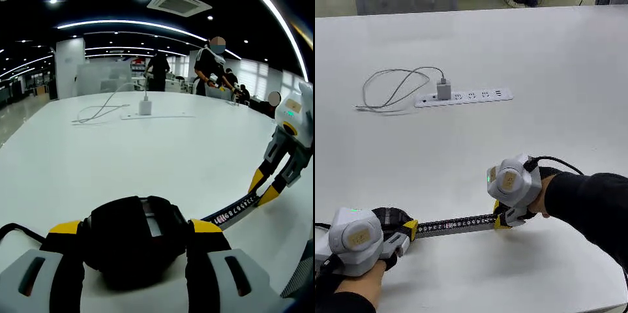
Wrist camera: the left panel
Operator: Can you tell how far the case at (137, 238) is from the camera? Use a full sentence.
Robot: In camera coordinates, the case at (137, 238) has a depth of 2.8 inches.
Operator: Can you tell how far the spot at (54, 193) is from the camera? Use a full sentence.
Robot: In camera coordinates, the spot at (54, 193) has a depth of 6.4 inches.
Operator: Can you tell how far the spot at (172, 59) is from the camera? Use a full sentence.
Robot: In camera coordinates, the spot at (172, 59) has a depth of 206.4 inches.
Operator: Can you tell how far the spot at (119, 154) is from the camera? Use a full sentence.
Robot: In camera coordinates, the spot at (119, 154) has a depth of 10.6 inches.
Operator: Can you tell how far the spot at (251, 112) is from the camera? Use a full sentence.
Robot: In camera coordinates, the spot at (251, 112) has a depth of 41.2 inches.
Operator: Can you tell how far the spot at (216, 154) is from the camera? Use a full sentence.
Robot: In camera coordinates, the spot at (216, 154) has a depth of 12.2 inches.
